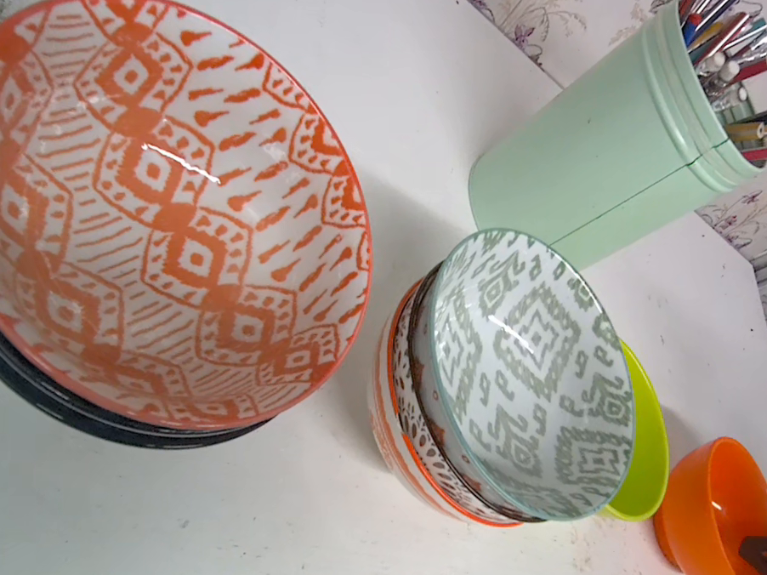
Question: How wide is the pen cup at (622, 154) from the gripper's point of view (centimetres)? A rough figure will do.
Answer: I'd estimate 10 cm.

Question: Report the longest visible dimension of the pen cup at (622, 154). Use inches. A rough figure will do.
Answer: About 6 in.

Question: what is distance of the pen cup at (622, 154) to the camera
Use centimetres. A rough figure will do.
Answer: Maybe 32 cm.

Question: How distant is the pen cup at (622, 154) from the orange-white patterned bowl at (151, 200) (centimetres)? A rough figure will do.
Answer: About 24 cm.

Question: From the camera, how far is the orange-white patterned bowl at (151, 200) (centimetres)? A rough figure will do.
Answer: The camera is 20 cm from the orange-white patterned bowl at (151, 200).

